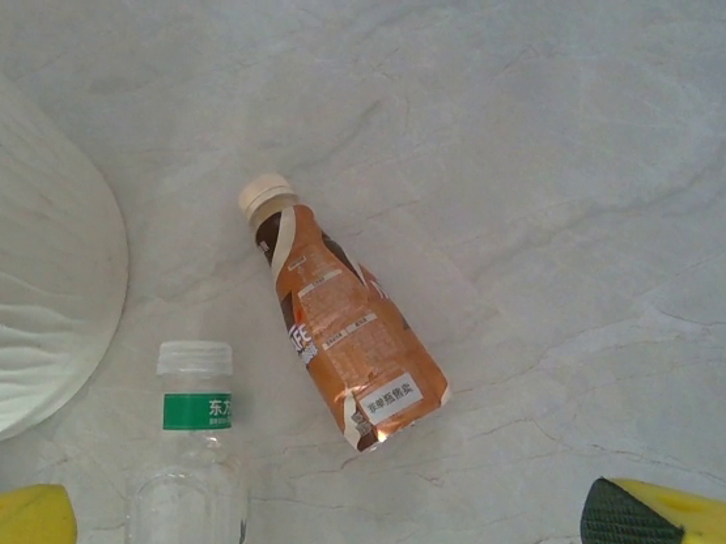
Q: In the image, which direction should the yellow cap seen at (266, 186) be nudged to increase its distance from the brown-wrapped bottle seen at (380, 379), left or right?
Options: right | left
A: left
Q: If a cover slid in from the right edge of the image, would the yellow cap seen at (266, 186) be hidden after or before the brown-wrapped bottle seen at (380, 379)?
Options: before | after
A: after
